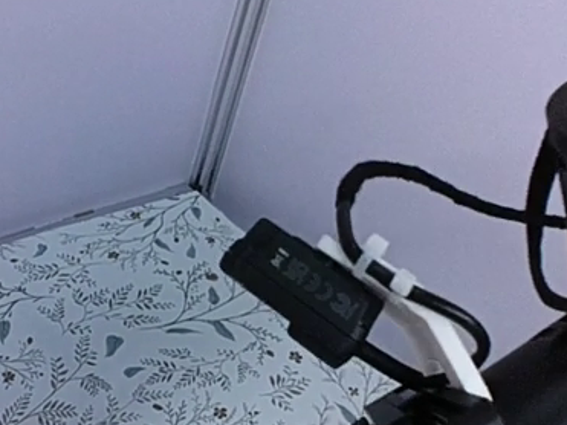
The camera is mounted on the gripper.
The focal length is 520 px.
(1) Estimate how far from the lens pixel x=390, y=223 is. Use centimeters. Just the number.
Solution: 65.6
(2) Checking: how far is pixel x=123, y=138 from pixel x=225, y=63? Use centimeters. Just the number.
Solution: 18.7
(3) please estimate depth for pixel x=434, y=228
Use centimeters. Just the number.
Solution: 61.9
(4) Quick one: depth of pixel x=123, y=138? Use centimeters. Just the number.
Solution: 67.5
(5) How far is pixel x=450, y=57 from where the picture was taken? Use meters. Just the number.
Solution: 0.561
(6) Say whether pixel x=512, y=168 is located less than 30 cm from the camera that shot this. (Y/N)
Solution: N
